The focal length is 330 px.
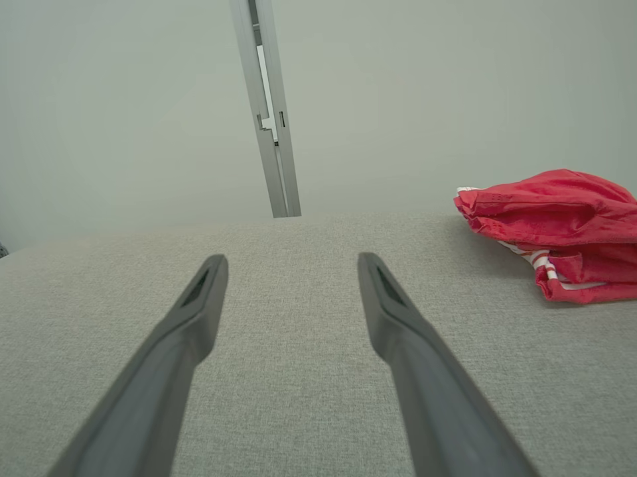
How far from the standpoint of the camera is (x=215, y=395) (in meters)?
0.243

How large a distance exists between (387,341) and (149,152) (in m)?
0.893

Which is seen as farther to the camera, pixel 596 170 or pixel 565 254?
pixel 596 170

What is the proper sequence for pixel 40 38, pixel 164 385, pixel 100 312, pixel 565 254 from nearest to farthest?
pixel 164 385
pixel 565 254
pixel 100 312
pixel 40 38

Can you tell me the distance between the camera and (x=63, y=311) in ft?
1.152

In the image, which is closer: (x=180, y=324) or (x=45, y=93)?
(x=180, y=324)

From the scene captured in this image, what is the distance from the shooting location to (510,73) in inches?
26.78

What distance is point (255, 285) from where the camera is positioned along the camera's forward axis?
355 millimetres

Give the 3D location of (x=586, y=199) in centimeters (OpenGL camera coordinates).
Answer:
(21.3, 3.1, -27.8)

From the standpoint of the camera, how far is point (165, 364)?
0.216 ft

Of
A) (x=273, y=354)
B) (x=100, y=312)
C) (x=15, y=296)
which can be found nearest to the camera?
(x=273, y=354)

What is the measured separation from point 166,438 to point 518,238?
1.049ft

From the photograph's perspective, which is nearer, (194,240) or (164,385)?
(164,385)

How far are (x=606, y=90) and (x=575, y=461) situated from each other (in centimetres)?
76.7

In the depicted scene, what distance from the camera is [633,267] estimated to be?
0.291 meters

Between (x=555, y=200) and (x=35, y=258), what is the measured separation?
731 mm

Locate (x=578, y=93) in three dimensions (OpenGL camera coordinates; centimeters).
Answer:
(51.6, 29.0, -68.8)

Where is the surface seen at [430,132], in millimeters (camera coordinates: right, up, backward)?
(243, 233, -745)

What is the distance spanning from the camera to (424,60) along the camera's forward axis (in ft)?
2.227

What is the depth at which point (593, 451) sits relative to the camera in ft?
0.647

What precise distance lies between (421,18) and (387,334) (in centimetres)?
73.8

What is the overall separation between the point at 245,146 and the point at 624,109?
0.797m

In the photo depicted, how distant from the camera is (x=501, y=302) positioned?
0.303 m
